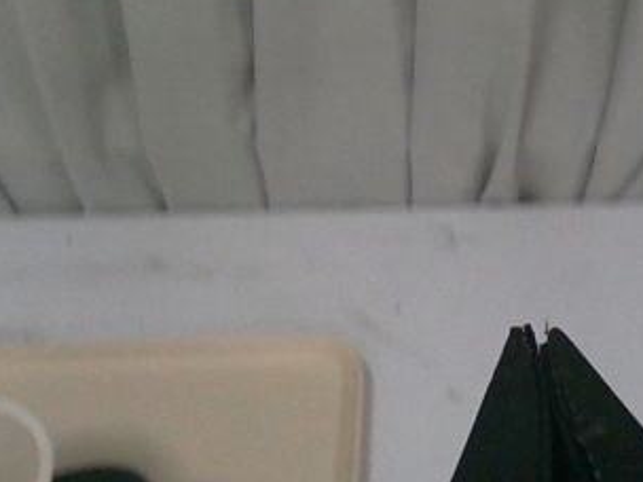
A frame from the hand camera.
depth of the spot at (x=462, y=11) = 46.3 centimetres
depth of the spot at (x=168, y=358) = 49.0 centimetres
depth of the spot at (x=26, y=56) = 52.5 centimetres
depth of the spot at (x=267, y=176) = 56.9 centimetres
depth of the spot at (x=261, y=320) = 51.4 centimetres
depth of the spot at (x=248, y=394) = 46.8 centimetres
